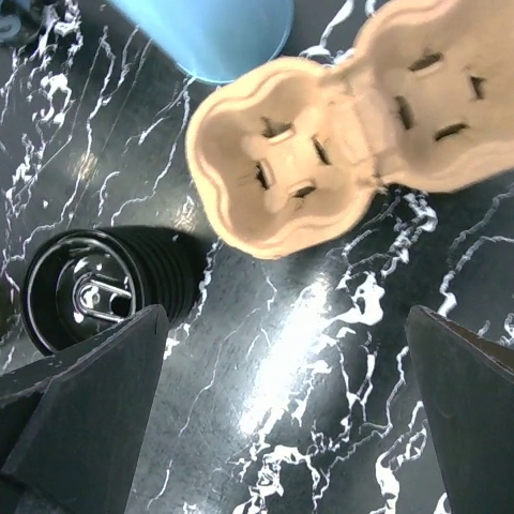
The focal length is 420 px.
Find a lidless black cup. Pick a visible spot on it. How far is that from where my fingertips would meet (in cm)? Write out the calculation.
Where the fingertips would meet: at (285, 316), depth ≈ 14.9 cm
Lidless black cup: at (89, 278), depth ≈ 27.7 cm
Ahead = object depth − fingertip depth = 27.7 − 14.9 = 12.8 cm
Right of the fingertips ≈ -13.2 cm
Down from the fingertips ≈ -0.8 cm
Total distance = √(ahead² + right² + down²) = √(12.8² + (-13.2)² + (-0.8)²) = 18.4 cm
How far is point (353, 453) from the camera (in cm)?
33.0
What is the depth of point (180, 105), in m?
0.337
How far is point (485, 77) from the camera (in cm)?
25.3
